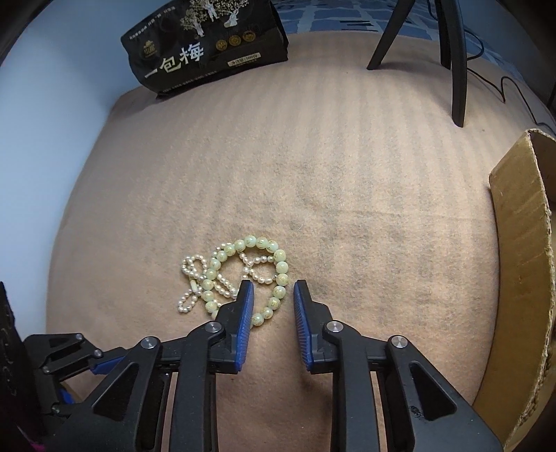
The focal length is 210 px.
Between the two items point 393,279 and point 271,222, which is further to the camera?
point 271,222

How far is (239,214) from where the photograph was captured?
0.154 m

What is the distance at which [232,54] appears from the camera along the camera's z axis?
210 millimetres

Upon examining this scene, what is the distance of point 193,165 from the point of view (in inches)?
7.48

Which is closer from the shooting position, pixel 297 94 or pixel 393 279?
pixel 393 279

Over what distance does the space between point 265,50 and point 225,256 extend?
26.3cm

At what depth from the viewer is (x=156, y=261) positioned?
165mm

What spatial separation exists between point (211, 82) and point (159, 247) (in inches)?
9.84

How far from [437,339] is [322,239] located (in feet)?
0.321

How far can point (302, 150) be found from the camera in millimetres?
157

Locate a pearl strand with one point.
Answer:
(194,274)

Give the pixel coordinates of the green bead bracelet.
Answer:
[275,274]

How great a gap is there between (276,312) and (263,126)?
156 mm

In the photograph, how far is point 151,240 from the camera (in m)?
0.175

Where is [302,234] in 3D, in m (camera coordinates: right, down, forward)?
(0.018, 0.002, 0.134)

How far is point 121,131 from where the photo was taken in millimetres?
302

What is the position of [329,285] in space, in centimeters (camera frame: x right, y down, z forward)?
(3.3, 3.1, 11.9)

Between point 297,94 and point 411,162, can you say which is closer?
point 411,162

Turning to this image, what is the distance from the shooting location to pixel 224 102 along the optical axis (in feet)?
0.710
